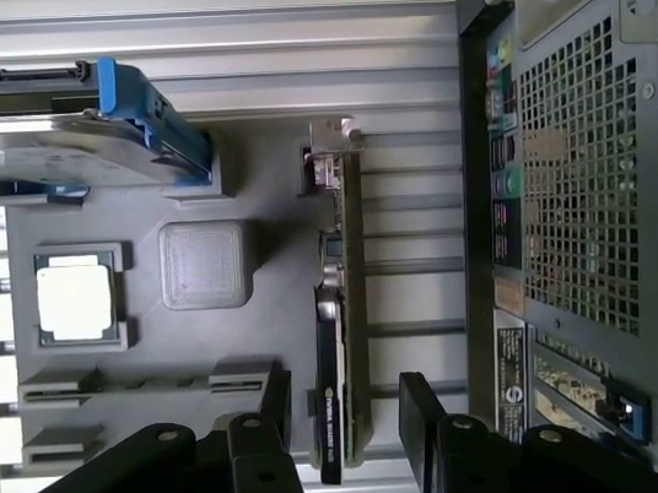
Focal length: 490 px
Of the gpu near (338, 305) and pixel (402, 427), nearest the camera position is pixel (402, 427).
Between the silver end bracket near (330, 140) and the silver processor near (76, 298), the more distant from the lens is the silver processor.
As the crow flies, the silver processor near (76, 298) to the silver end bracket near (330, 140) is 190 mm.
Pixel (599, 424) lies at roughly 186 mm from the camera.
